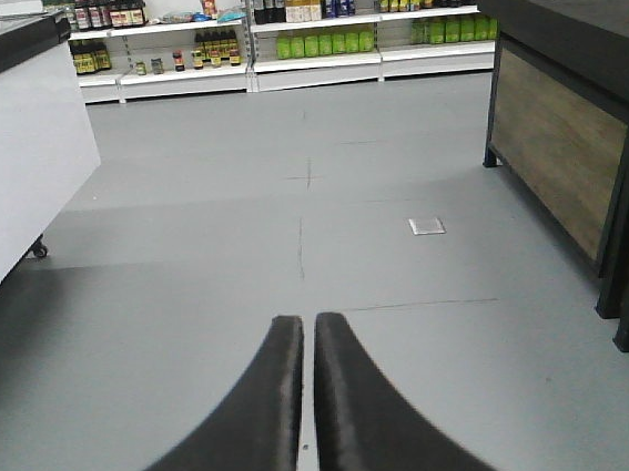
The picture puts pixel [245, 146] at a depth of 2.96 m.
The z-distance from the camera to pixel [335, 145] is 2.88 m.
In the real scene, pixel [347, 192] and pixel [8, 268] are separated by 1.39 m, point to point.
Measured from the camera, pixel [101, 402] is 1.41 m away.
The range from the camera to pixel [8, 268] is 1.35 m.
